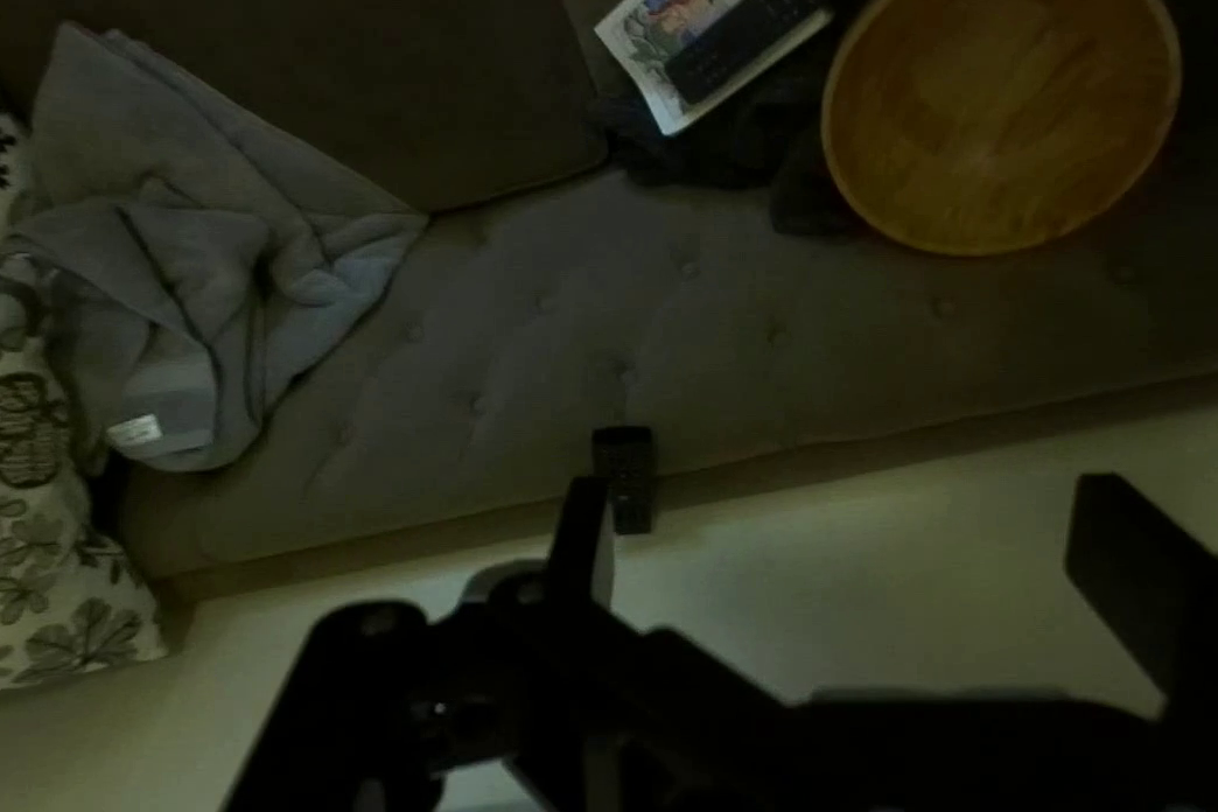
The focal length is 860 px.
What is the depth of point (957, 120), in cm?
79.9
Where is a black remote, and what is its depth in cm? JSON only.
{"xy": [767, 20], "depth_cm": 74.1}
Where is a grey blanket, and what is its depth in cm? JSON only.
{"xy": [222, 244], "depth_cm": 89.6}
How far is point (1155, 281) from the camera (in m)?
0.752
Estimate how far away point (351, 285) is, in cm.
96.6
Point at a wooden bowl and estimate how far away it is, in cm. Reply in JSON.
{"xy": [1000, 102], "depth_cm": 78.0}
